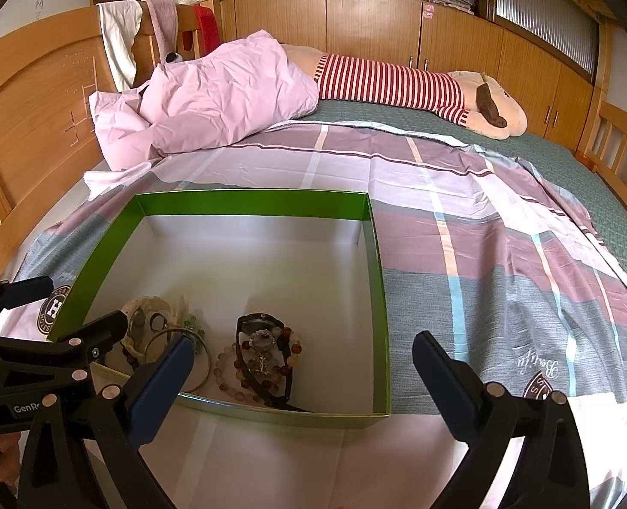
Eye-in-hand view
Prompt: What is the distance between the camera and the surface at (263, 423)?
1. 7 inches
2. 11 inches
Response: 1

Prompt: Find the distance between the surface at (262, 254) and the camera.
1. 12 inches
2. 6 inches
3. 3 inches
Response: 1

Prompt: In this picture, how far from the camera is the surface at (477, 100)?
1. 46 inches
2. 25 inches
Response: 2

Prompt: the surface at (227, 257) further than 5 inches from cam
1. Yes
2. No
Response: 1

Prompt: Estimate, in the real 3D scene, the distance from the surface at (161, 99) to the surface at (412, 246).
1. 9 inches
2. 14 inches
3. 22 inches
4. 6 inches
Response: 3

